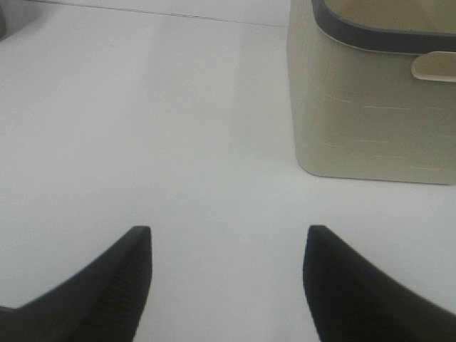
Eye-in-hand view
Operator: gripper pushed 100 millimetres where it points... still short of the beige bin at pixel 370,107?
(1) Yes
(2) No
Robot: 1
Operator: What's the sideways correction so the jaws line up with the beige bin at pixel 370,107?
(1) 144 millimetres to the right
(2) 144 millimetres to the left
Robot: 1
